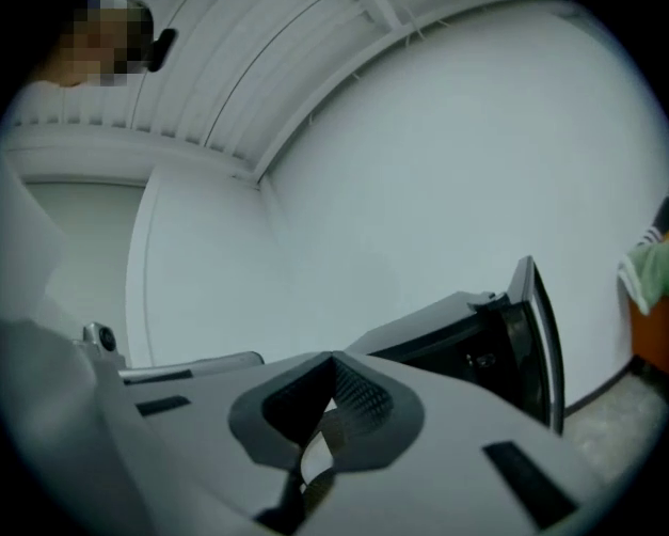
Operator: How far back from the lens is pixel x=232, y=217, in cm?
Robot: approx. 108.7 centimetres
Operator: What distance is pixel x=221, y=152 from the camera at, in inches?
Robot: approx. 45.0 inches
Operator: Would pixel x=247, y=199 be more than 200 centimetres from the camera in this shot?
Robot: no
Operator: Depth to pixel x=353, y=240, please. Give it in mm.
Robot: approx. 921 millimetres
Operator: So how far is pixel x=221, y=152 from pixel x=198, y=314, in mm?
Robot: approx. 1463 millimetres
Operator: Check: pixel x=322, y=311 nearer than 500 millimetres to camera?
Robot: no
